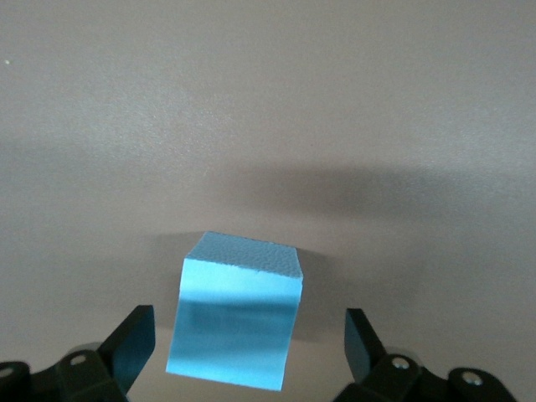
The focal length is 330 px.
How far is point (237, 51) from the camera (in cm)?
18.9
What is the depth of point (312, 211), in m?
0.202
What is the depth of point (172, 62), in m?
0.189
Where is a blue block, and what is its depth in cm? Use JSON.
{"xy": [240, 284], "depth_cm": 14.9}
